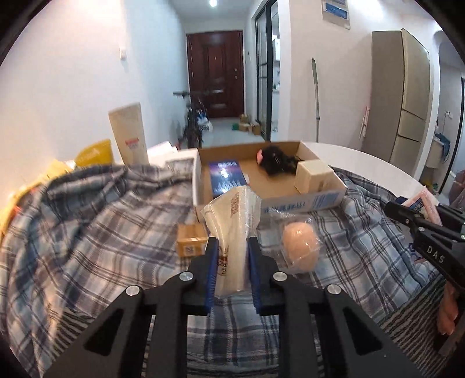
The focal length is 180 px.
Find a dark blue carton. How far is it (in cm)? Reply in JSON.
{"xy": [227, 177], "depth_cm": 26.4}
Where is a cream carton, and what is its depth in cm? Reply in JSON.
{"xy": [314, 177], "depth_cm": 26.1}
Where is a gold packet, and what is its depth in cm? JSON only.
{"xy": [192, 240], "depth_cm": 17.8}
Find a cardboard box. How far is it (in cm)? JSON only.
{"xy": [302, 203], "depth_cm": 24.8}
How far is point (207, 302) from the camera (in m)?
0.06
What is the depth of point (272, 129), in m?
2.61
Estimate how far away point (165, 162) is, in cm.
43.4
